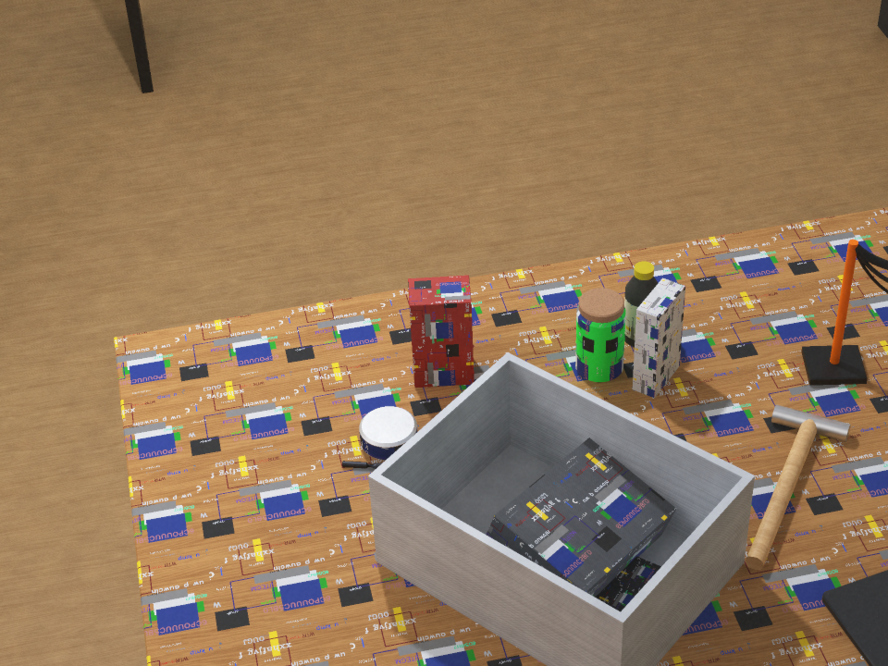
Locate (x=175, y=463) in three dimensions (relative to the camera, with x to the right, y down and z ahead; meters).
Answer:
(-0.394, 0.192, 2.420)

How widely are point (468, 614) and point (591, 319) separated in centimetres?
50.3

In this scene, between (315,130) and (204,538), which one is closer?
(204,538)

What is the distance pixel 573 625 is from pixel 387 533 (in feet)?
1.002

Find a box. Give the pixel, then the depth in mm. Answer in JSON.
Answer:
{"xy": [584, 519], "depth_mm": 2180}

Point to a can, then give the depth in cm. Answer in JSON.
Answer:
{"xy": [386, 431], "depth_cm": 240.4}

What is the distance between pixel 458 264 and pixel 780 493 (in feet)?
5.782

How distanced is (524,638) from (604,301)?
567 mm

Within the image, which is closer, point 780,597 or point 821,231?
point 780,597

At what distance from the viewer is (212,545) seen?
229.8 centimetres

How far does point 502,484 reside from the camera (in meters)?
2.360

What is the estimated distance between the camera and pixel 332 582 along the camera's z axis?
2.239 m

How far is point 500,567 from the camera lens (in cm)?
206.4

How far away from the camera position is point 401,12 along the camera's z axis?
15.932ft

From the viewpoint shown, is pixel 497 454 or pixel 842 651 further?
pixel 497 454

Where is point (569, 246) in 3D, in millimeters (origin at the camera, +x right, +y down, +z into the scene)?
(303, -209, 3995)

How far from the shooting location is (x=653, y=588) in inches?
78.41

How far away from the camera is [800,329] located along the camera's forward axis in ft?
8.498

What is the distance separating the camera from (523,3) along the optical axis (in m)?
4.870
